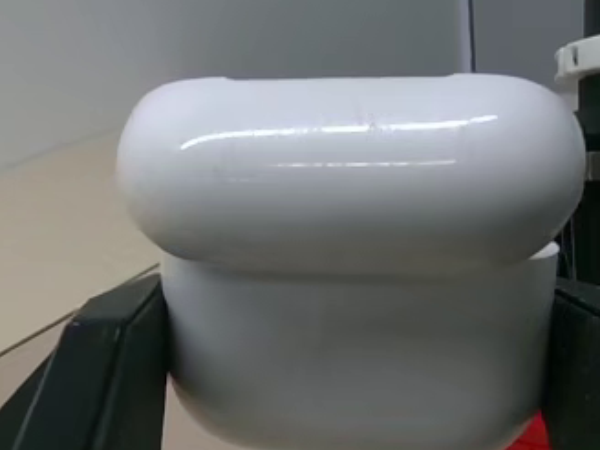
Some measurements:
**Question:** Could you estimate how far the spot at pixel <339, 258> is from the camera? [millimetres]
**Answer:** 77 millimetres

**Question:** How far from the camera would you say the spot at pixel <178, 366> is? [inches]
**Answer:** 3.7 inches

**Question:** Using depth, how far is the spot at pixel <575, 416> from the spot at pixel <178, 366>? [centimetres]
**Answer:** 5.0 centimetres

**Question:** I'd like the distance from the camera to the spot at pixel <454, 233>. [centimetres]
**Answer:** 7.3 centimetres

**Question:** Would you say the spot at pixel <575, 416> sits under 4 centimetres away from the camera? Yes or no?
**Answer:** no

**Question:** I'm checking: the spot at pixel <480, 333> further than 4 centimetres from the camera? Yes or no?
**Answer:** yes

